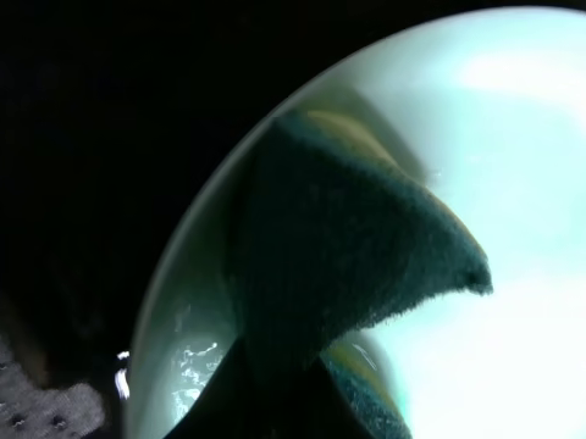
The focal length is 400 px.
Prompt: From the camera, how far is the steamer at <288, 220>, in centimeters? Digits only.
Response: Not visible.

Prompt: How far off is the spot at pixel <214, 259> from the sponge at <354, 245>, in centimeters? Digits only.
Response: 4

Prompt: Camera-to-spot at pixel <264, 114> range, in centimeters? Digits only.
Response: 9

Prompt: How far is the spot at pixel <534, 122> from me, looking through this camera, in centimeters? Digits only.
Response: 11

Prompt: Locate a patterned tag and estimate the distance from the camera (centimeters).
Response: Not in the image.

